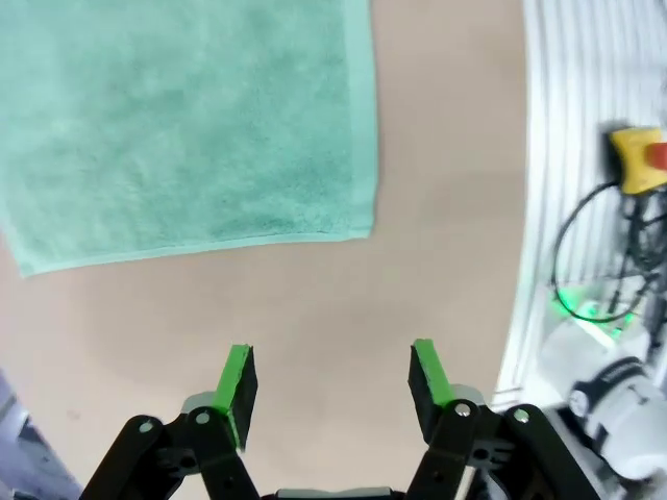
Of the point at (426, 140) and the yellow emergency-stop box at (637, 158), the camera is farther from the yellow emergency-stop box at (637, 158).
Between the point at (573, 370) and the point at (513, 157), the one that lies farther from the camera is the point at (573, 370).
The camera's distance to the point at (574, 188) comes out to 42.1 cm.
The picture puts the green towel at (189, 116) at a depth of 24.2 cm.
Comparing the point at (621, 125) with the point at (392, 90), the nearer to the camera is the point at (392, 90).
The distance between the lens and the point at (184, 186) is 26.2 cm.
